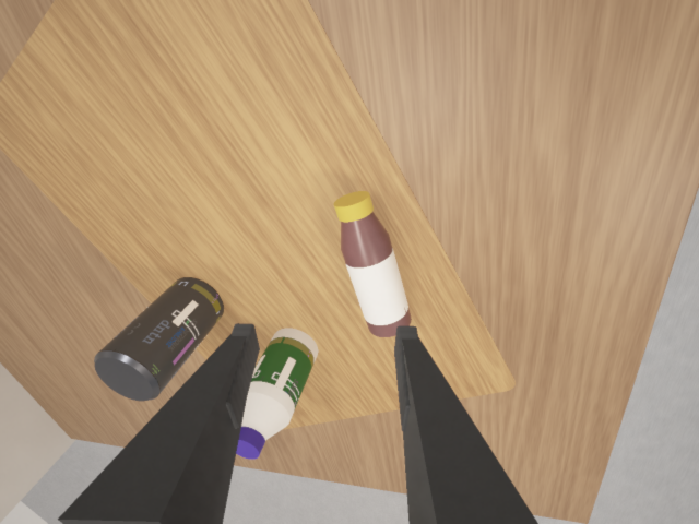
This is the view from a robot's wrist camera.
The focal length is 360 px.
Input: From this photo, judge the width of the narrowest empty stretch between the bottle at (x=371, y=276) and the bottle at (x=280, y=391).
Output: 0.090 m
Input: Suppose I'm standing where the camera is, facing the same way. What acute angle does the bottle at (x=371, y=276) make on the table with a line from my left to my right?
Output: 73 deg
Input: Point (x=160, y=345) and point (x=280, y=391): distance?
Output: 0.120 m
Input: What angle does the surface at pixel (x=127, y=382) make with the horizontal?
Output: 0 deg
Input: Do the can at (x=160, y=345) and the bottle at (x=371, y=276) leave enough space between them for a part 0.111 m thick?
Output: yep
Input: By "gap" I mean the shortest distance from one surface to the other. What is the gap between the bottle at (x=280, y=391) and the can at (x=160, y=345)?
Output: 0.064 m
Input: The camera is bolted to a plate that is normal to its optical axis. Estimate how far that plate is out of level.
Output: 36 deg
